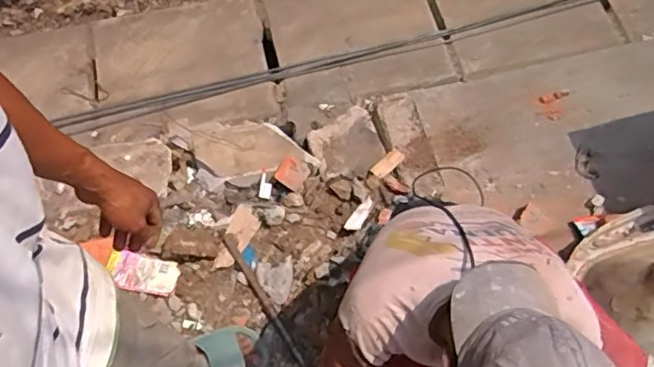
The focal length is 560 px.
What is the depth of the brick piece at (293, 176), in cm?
158.1
